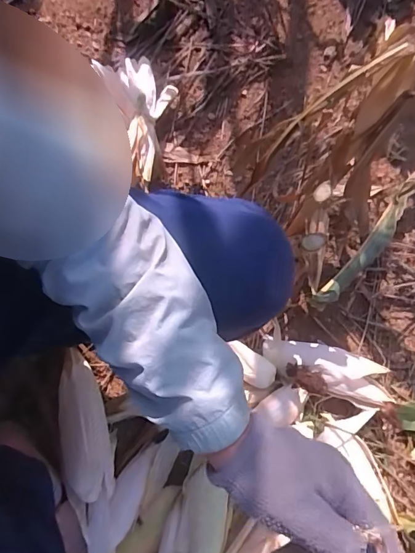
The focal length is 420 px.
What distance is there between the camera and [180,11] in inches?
34.47

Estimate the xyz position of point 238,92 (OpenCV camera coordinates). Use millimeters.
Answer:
(62, -364, 824)

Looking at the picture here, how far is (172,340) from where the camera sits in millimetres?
260

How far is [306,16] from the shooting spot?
90.3 cm

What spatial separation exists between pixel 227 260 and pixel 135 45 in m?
0.720

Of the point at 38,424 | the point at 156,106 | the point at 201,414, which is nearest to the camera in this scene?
the point at 201,414

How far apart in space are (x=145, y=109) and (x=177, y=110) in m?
0.139

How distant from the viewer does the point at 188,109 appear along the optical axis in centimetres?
83.2

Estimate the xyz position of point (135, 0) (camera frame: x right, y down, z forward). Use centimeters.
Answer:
(-15.4, -59.4, 89.4)

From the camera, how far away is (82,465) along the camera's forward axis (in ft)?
1.901

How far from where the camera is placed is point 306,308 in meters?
0.783

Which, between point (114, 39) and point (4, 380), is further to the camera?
point (114, 39)

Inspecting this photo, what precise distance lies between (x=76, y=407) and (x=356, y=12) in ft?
3.427

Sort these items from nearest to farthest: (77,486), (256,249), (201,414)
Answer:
1. (201,414)
2. (256,249)
3. (77,486)

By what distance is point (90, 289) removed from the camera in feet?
0.876

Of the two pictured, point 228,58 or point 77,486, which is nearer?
point 77,486

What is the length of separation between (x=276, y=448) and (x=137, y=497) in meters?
0.432

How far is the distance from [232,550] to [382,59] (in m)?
0.649

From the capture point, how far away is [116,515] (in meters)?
0.589

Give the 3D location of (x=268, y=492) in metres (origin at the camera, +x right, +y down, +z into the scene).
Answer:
(0.037, 0.132, 0.254)

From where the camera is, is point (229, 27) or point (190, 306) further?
point (229, 27)

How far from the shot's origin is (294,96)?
0.877m

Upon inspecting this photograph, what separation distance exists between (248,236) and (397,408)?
1.641 feet
